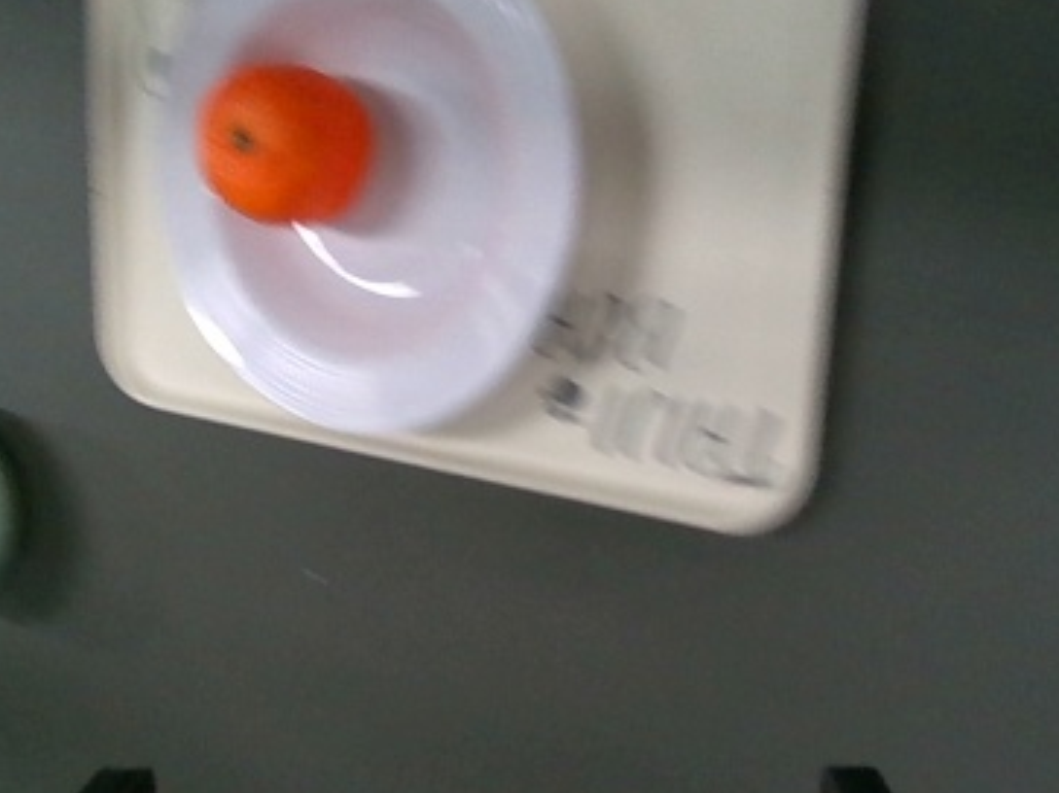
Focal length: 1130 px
What gripper opening do I need for the orange at 284,135 (inches)? Round it.
3 in
Say the depth of the orange at 284,135. (Unit: inches) Round it.
18 in
I'm wondering how far the orange at 284,135 is from the shallow pale round plate at 374,319. (Unit: inches) Round it.
4 in
